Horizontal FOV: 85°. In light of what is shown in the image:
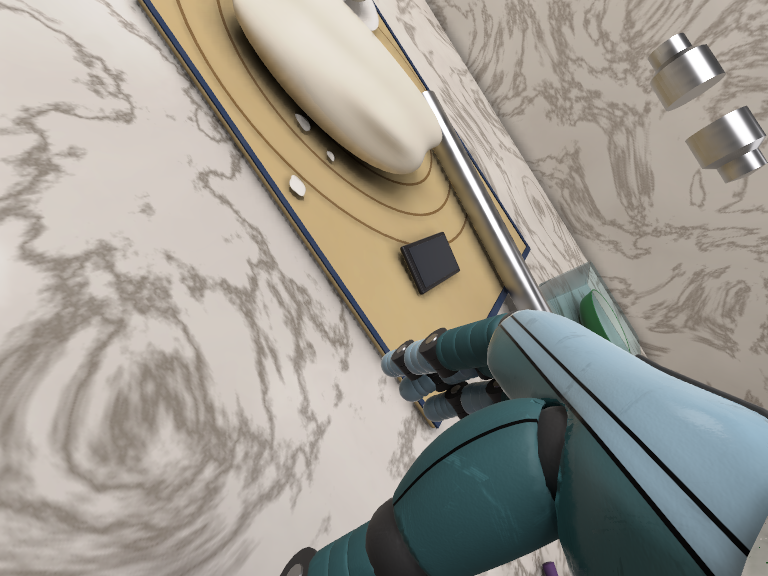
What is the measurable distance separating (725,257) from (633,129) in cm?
51.6

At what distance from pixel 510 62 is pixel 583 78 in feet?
0.800

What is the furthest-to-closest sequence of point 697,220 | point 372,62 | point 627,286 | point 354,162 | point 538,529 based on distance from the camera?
1. point 627,286
2. point 697,220
3. point 354,162
4. point 372,62
5. point 538,529

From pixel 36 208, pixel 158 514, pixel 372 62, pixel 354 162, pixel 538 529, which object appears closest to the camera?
pixel 538 529

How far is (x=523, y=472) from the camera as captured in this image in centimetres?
7.1

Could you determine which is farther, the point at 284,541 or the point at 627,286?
the point at 627,286

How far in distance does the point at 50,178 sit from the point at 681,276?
170.4 cm

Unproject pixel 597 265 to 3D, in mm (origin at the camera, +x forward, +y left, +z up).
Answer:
(1549, -791, 83)

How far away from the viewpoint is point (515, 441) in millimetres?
73

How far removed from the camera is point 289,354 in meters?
0.405

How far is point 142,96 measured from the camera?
41.0 cm

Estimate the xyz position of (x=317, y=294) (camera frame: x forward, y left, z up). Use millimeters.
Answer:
(467, 74, -7)

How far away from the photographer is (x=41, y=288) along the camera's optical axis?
0.282 m

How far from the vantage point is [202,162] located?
429 millimetres

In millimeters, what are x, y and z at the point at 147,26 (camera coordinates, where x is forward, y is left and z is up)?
(455, 257, 285)

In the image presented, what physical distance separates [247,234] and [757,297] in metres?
1.656

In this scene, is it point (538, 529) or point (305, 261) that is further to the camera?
point (305, 261)

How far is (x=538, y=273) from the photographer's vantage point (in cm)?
106.9

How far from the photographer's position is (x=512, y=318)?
114 millimetres

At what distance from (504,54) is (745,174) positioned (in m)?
1.049

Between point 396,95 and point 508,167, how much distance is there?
815 millimetres

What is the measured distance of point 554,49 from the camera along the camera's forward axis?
1355 mm

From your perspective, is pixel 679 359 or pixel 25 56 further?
pixel 679 359
